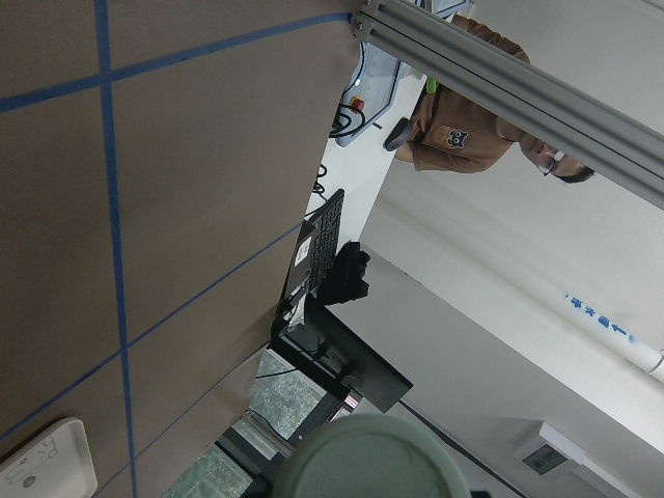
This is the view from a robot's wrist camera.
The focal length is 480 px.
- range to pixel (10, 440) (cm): 55
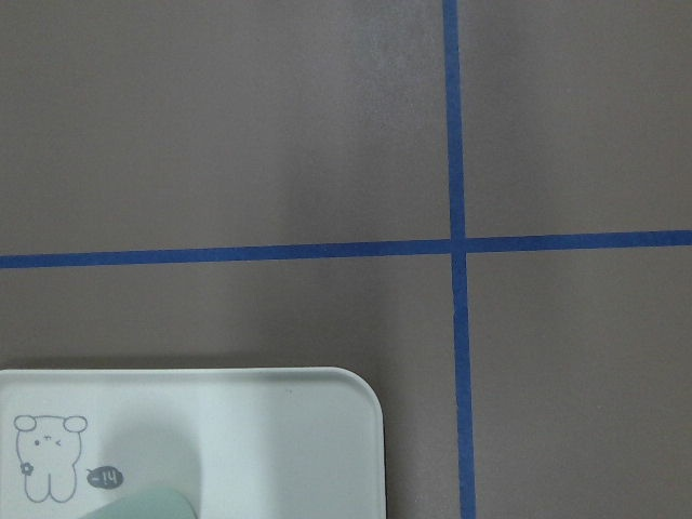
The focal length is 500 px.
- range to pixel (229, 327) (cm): 36
